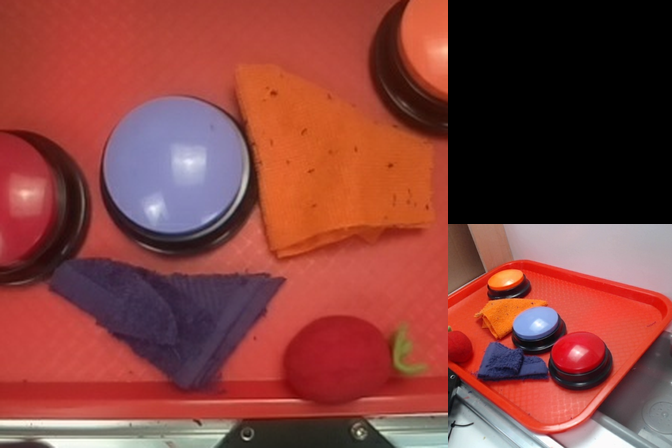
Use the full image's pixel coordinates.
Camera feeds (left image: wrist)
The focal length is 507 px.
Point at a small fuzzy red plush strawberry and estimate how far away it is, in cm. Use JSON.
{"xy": [338, 358], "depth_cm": 24.2}
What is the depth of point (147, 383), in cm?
27.8
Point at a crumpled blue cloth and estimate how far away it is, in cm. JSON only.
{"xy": [178, 309], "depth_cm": 26.8}
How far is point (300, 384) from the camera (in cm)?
25.2
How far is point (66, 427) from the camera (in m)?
0.275
